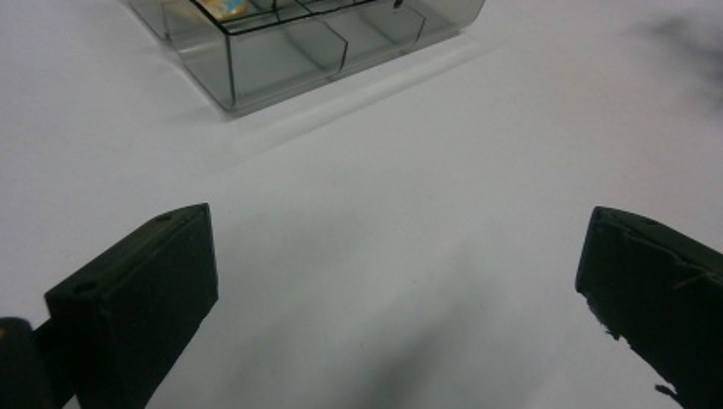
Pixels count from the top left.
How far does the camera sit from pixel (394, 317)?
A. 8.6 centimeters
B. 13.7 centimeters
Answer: B
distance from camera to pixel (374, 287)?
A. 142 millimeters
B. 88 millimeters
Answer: A
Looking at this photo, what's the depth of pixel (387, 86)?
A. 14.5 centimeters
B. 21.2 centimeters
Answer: B
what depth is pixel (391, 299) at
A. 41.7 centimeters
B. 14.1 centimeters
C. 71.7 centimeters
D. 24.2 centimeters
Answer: B
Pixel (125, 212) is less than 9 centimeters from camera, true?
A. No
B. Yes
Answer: A
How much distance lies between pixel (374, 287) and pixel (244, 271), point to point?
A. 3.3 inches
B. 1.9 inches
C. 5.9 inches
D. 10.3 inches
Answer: B
